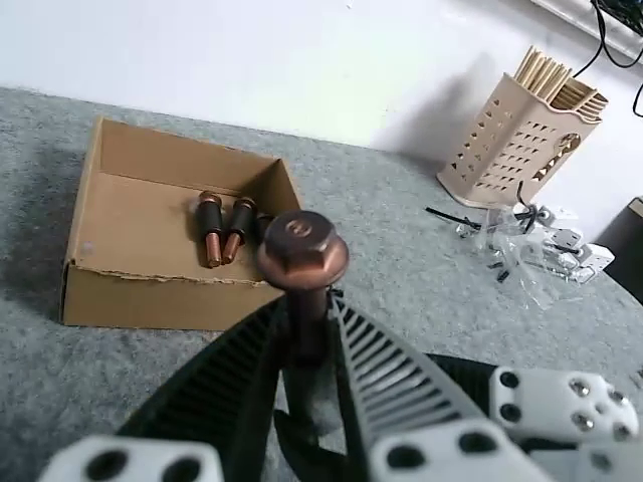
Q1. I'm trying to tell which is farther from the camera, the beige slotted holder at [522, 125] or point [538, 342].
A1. The beige slotted holder at [522, 125]

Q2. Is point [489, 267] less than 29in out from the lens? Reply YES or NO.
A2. YES

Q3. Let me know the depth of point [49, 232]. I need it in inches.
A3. 11.3in

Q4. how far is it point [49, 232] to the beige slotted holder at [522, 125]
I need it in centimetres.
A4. 46.5cm

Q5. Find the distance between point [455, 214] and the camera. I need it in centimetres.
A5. 53.8cm

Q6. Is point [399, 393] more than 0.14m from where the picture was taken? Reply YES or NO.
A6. NO

